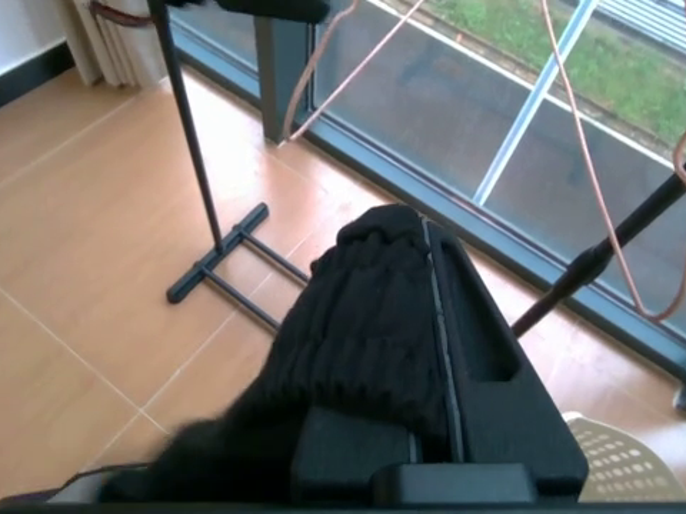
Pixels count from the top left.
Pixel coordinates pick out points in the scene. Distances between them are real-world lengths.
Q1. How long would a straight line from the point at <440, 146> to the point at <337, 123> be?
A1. 0.37 m.

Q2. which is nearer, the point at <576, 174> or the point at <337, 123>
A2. The point at <576, 174>.

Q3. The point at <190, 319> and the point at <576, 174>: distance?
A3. 1.03 m.

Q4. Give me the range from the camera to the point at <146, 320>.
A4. 1.24 m.

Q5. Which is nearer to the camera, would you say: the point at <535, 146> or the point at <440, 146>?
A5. The point at <535, 146>.

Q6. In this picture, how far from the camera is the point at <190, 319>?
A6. 1.25 m.

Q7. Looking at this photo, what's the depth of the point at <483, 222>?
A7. 1.32 m.

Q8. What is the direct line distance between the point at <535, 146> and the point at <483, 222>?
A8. 0.31 m.

